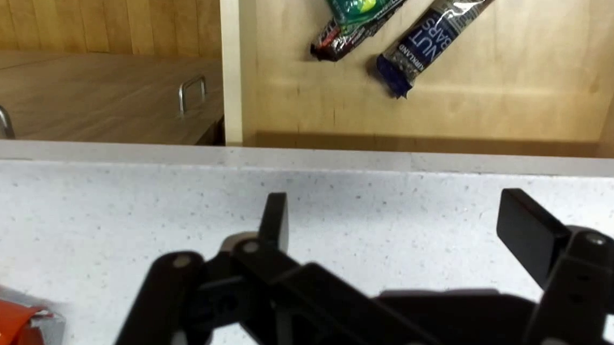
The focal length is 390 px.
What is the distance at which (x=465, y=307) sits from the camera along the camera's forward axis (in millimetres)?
93

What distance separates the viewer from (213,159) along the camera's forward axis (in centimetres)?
23.7

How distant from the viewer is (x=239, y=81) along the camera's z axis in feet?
0.892

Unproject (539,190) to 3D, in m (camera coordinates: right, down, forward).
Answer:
(0.143, 0.011, 0.238)

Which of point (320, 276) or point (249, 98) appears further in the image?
point (249, 98)

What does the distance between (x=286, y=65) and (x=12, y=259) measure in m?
0.248

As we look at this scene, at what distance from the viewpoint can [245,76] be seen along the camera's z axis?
0.961 ft

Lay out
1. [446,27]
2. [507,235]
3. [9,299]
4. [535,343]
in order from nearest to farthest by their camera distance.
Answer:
[535,343] < [507,235] < [9,299] < [446,27]

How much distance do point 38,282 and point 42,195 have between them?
0.062 metres

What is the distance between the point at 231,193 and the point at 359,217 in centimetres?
7.9

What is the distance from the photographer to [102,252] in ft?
0.807

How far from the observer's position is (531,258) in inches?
5.32

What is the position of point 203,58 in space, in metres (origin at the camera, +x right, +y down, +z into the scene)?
(-0.247, -0.275, 0.949)

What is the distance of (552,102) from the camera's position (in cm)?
37.1

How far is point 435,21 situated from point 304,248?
0.227 metres

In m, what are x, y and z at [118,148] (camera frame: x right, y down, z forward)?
(-0.115, -0.015, 0.244)

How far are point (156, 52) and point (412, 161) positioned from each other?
94.1 cm

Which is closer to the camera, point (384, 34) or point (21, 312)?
point (21, 312)

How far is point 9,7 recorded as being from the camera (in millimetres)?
989

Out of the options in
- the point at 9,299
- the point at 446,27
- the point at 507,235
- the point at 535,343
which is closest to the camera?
the point at 535,343

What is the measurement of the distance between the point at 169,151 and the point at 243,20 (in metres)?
0.106

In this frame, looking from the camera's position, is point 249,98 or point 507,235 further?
point 249,98

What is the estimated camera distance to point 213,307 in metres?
0.115
